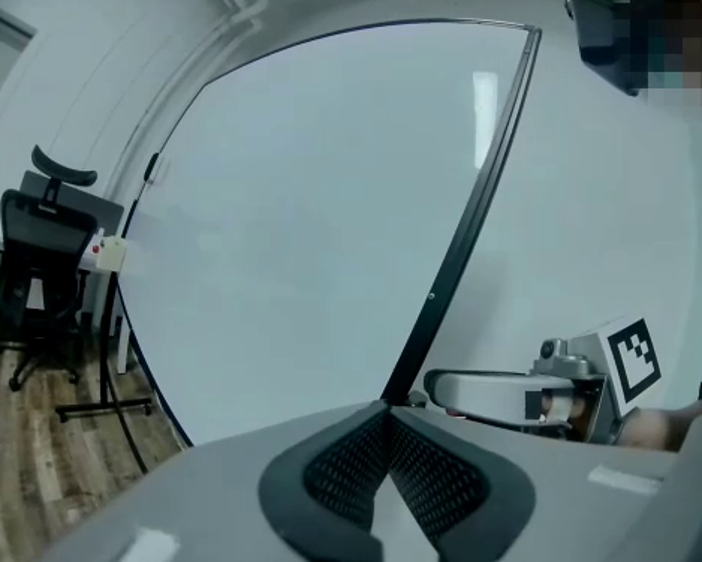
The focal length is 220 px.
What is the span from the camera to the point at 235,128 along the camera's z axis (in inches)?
19.28

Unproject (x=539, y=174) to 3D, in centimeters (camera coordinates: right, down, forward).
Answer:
(57.1, -34.8, 52.0)

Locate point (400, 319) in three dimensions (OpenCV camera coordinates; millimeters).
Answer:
(143, 114, 639)

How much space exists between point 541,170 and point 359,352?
2.703 feet

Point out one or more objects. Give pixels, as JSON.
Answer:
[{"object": "whiteboard", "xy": [315, 198]}, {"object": "stand leg", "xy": [113, 400]}, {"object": "black office chair", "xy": [45, 266]}]

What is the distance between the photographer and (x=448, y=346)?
567mm

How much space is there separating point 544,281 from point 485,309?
0.187 metres

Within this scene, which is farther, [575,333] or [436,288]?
[575,333]

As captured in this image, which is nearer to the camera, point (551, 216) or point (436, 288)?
point (436, 288)

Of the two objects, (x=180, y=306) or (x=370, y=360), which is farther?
(x=370, y=360)

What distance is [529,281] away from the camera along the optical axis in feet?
1.631

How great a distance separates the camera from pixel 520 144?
0.560 meters

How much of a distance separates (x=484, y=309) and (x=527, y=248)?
0.220 meters

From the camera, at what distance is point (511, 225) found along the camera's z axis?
542 millimetres

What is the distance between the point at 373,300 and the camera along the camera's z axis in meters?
0.686

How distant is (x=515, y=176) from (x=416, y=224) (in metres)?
0.357

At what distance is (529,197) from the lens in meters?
0.528

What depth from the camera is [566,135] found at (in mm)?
488
